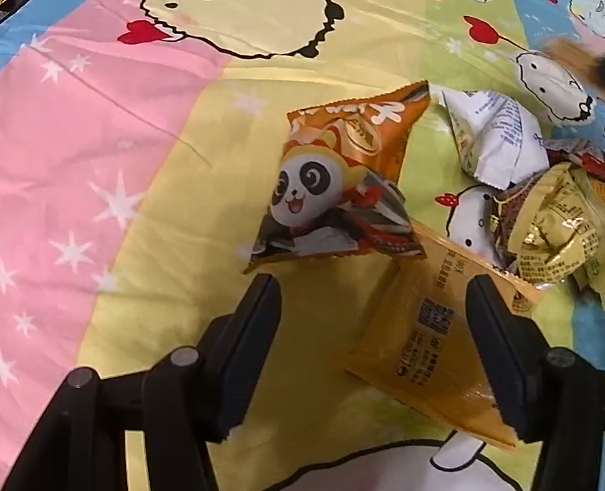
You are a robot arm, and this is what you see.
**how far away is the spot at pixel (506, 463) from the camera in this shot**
About 0.140 meters

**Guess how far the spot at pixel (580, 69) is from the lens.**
About 0.130 meters

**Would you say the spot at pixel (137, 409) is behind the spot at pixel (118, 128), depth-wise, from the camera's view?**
Nope

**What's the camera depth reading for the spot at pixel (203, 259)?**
About 0.163 meters

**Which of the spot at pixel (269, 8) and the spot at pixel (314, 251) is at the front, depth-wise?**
The spot at pixel (314, 251)

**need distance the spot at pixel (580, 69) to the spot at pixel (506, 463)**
About 0.193 meters

